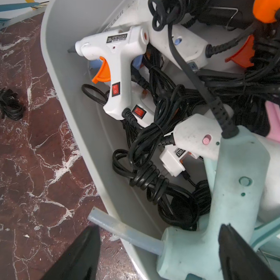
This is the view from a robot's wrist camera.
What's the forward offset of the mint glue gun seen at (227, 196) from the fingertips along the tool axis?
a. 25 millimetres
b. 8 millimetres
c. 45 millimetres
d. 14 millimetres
c
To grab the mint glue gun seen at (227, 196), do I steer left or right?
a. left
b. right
b
